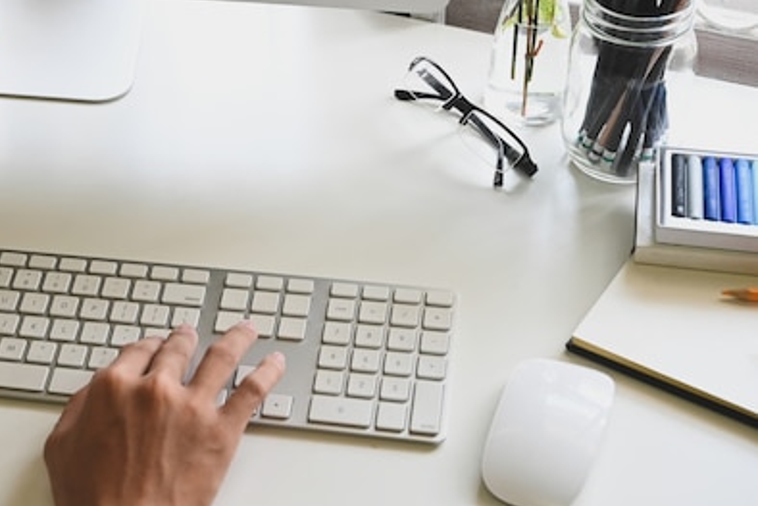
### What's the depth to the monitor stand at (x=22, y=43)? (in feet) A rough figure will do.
The camera is 5 ft from the monitor stand at (x=22, y=43).

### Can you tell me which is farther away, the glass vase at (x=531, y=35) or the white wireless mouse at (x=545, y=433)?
The glass vase, it's more distant.

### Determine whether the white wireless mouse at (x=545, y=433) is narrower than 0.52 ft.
yes

